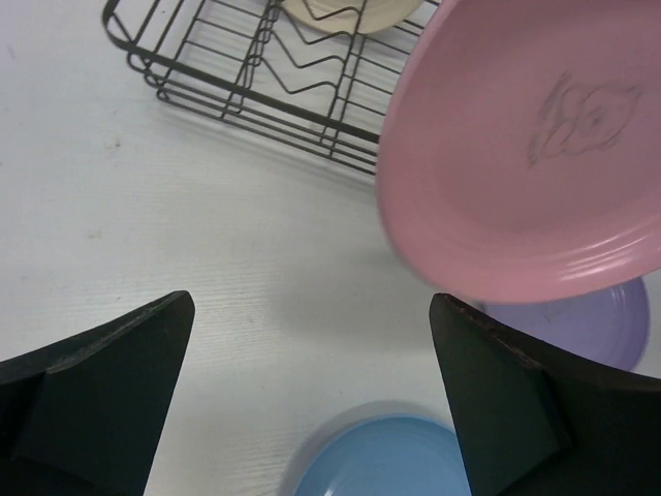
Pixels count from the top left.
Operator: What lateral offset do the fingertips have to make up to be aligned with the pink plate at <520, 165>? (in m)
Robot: Right: 0.095 m
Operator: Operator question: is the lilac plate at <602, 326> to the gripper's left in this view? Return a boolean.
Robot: False
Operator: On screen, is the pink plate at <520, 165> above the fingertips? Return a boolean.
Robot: True
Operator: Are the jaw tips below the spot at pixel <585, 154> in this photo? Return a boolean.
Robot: True
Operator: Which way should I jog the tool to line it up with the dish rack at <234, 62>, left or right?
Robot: Left
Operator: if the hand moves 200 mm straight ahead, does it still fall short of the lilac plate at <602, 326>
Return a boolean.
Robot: False
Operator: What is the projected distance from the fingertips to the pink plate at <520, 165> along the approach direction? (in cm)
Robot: Around 6.9 cm
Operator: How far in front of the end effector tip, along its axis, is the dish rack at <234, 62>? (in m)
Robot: Around 0.326 m
